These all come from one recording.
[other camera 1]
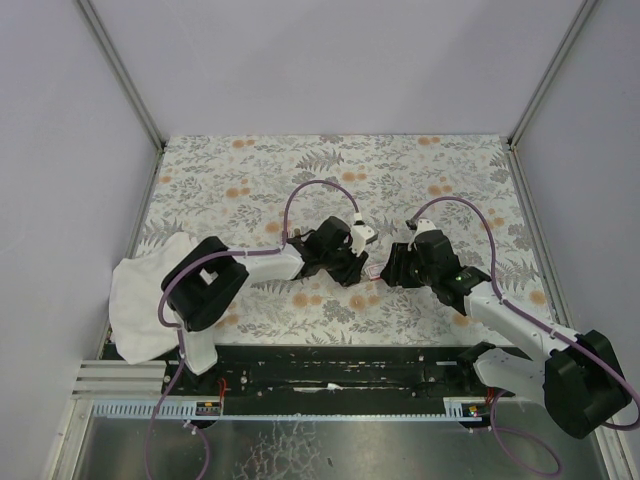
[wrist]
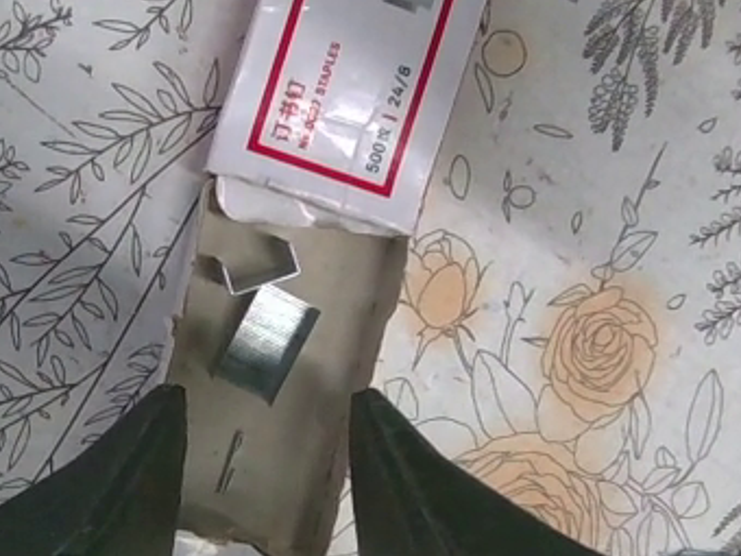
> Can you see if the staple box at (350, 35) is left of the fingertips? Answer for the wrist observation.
No
